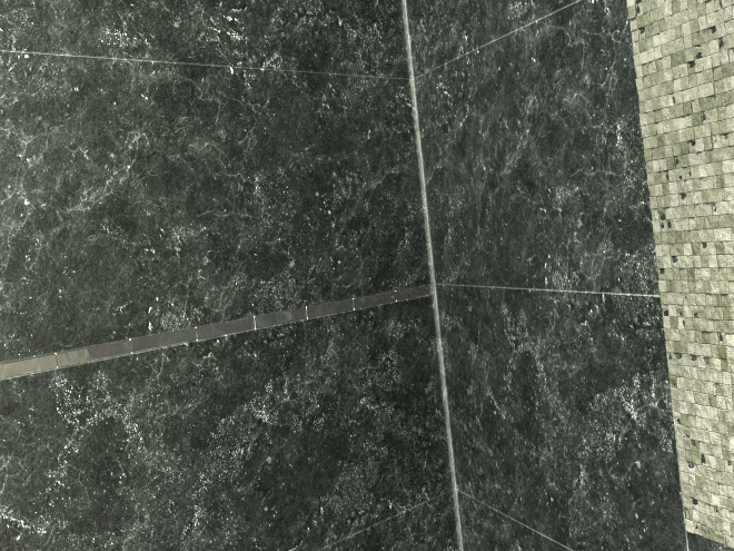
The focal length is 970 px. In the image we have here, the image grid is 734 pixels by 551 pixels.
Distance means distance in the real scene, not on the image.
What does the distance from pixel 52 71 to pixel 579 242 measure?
1.04m

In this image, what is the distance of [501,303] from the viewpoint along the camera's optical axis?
87.7 inches

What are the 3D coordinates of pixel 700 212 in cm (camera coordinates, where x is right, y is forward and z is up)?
(53, 148, 10)

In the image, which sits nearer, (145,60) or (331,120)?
(145,60)

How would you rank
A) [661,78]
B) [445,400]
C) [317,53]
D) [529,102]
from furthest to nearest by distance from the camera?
[445,400] → [317,53] → [529,102] → [661,78]

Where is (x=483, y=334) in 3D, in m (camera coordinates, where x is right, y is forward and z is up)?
(0.28, 2.34, -0.14)

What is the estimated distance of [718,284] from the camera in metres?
1.46

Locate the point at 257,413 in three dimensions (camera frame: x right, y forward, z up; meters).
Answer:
(-0.23, 2.19, -0.30)

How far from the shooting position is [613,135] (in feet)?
5.56

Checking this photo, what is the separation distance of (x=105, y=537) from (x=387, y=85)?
4.10ft

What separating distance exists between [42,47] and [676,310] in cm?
124

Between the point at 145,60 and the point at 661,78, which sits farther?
the point at 145,60

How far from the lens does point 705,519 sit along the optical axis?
61.9 inches

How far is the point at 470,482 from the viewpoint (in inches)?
99.5

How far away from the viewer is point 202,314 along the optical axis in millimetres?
2103

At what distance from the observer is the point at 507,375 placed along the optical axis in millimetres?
2240

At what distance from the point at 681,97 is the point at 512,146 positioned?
2.03 ft

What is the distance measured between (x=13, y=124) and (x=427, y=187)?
107cm

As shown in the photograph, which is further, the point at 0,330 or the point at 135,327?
the point at 135,327

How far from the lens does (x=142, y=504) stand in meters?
2.00

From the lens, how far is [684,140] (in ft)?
4.91

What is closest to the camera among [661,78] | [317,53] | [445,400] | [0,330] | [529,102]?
[661,78]

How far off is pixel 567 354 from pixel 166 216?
0.86 metres
